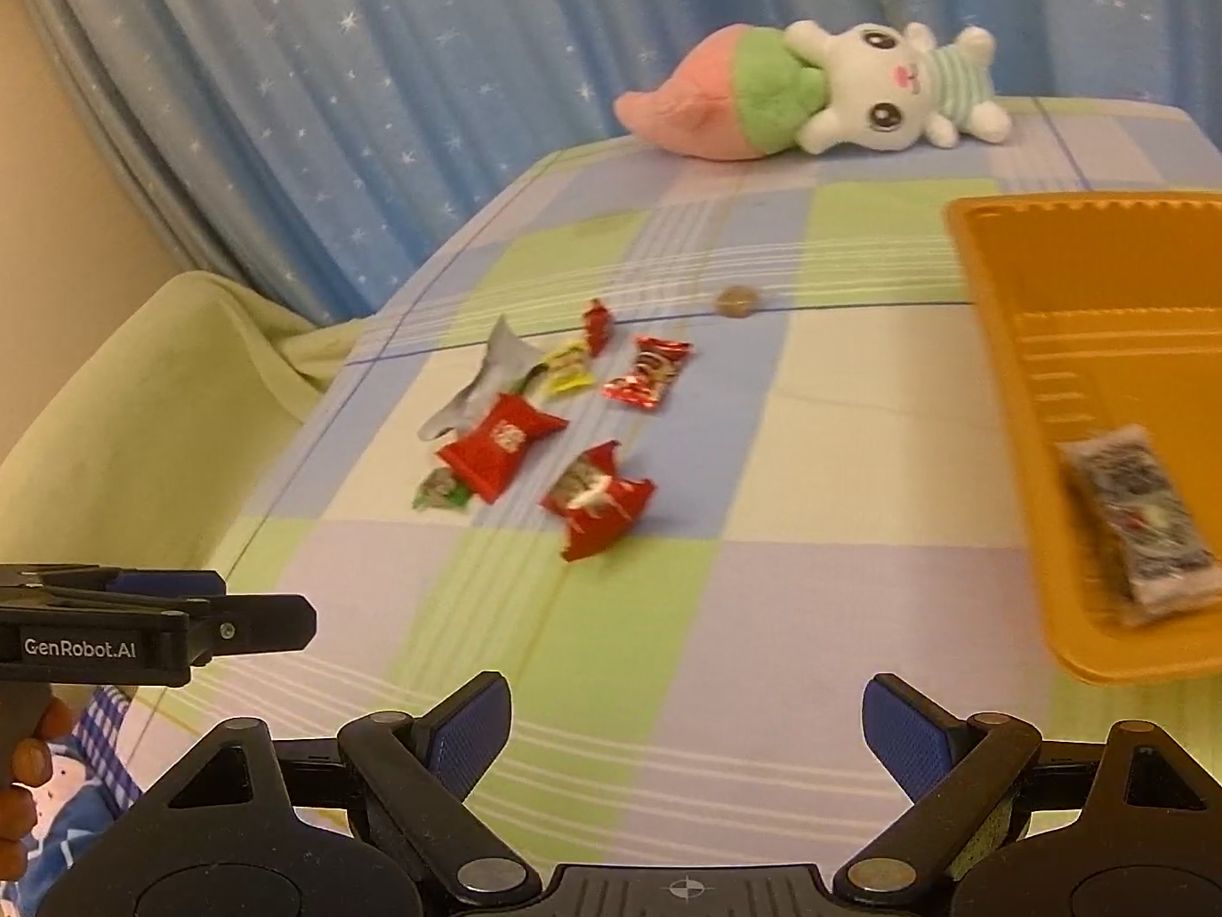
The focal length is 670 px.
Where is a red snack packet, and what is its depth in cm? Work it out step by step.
Pixel: (487, 460)
Edges: (461, 481), (532, 406)
Size in the image = √((532 − 461)² + (481 − 406)²) = 103 px
Real size ≈ 6.0 cm
Depth = focal length × real size / size in the image = 670 × 6.0 / 103 = 39.0 cm
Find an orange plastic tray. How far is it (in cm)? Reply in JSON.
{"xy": [1120, 308], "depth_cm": 30.5}
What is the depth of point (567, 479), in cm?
31.0
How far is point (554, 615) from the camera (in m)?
0.301
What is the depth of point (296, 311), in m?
1.231
